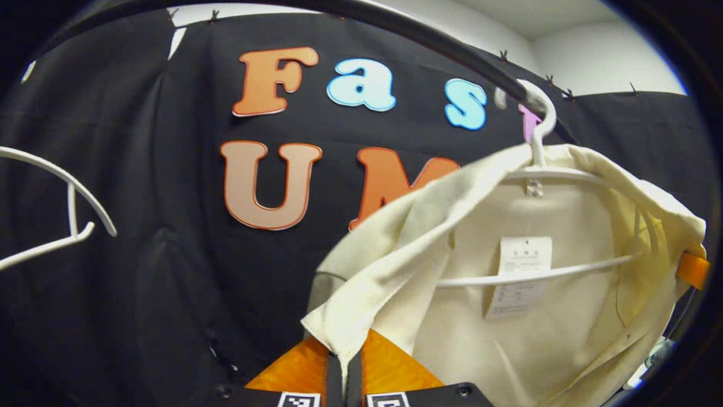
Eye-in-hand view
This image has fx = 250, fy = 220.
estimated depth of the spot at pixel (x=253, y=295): 75.4 centimetres
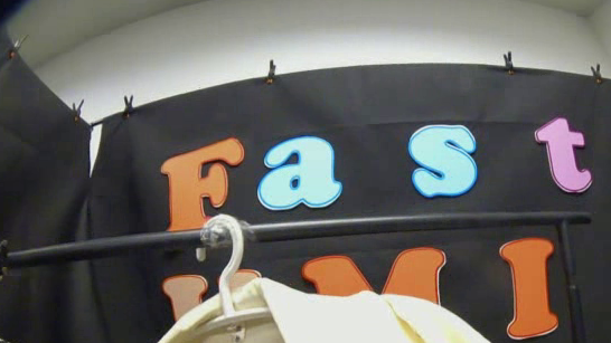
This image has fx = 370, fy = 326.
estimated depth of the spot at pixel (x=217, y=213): 105.6 centimetres
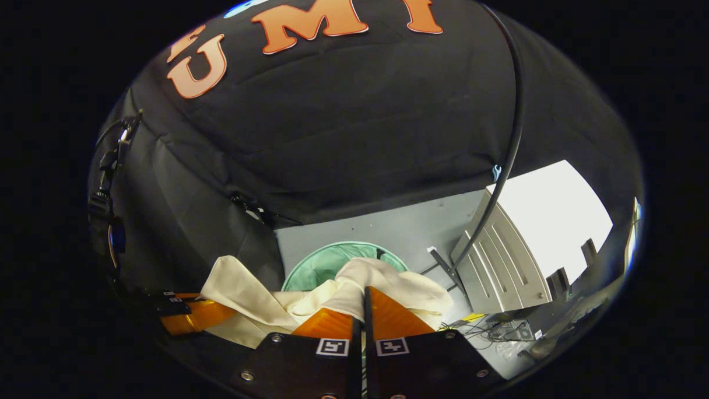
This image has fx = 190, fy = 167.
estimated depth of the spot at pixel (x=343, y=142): 76.4 centimetres
